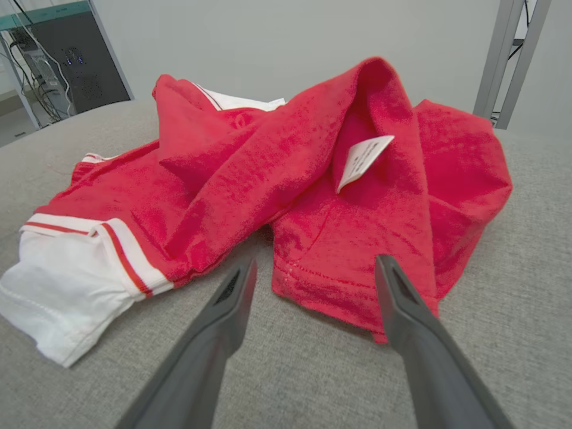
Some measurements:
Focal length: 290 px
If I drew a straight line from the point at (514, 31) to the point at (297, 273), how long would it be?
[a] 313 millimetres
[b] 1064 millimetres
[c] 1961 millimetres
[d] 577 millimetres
[d] 577 millimetres
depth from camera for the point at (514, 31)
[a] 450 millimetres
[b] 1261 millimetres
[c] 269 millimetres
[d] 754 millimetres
[a] 450 millimetres
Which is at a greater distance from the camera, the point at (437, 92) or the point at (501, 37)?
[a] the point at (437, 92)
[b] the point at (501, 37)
[a] the point at (437, 92)
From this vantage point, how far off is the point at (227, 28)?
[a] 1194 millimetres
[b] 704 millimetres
[b] 704 millimetres
